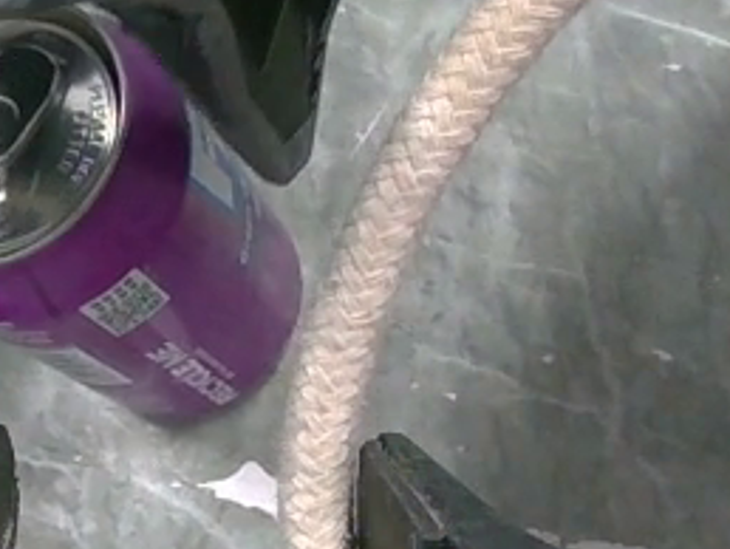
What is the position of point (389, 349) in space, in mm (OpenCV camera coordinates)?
(6, 19, 288)

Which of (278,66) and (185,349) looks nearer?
(278,66)

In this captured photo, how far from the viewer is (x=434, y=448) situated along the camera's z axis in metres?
0.278

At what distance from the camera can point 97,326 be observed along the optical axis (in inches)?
8.15

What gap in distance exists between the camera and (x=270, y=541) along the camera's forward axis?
0.910 ft

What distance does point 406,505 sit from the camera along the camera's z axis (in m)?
0.117

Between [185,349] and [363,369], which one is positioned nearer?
[363,369]

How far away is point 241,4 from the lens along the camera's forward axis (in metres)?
0.177

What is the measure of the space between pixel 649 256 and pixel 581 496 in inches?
2.43

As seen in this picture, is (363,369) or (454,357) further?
(454,357)

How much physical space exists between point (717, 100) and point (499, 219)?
0.201 ft

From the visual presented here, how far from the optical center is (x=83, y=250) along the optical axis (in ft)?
0.624

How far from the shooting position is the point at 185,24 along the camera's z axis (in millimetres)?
153

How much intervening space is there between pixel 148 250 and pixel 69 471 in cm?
11.7

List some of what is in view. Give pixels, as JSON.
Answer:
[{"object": "cream rope handle", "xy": [386, 213]}]

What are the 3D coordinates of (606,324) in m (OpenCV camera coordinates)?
(0.058, 0.012, 0.280)

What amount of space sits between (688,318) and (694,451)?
3.2 cm

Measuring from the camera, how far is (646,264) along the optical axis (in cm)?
28.3
